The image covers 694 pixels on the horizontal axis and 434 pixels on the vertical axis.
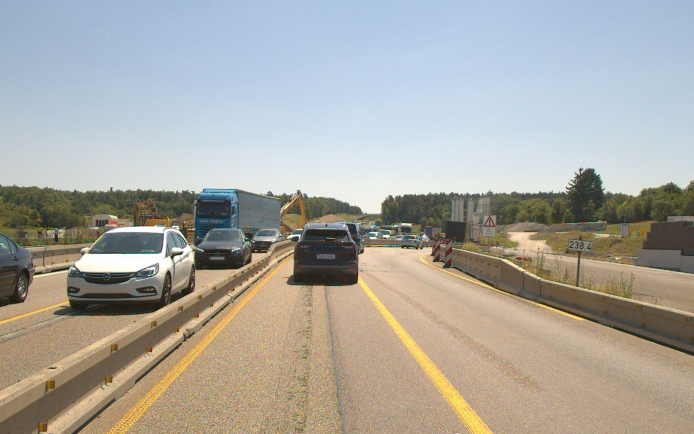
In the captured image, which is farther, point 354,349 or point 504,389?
point 354,349

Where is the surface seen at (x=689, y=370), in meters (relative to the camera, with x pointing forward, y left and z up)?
(8.37, -3.97, -1.70)

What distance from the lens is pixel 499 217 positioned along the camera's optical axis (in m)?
67.9

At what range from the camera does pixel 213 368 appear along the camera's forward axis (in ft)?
25.3

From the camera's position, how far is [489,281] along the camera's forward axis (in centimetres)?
2252

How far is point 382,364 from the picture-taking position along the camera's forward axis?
7968 millimetres

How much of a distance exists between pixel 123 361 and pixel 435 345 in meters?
4.25

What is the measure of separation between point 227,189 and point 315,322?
39703 millimetres

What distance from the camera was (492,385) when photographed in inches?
277

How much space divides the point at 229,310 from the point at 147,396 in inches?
259

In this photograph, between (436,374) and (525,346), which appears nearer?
(436,374)

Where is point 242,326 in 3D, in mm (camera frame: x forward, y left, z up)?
(10918, 1596, -1598)

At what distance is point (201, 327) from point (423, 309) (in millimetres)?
4812

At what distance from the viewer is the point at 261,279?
67.0 ft

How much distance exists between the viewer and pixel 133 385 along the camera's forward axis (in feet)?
21.9

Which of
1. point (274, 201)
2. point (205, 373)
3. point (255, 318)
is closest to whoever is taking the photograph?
point (205, 373)

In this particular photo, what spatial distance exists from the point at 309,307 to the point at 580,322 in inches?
192

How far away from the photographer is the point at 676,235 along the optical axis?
262 feet

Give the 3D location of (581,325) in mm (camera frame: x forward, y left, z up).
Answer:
(12086, -3934, -1737)

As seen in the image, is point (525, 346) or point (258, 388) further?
point (525, 346)

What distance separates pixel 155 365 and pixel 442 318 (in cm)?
616

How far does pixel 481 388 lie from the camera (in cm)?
688

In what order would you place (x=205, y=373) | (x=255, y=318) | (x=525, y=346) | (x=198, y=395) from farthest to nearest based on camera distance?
(x=255, y=318)
(x=525, y=346)
(x=205, y=373)
(x=198, y=395)
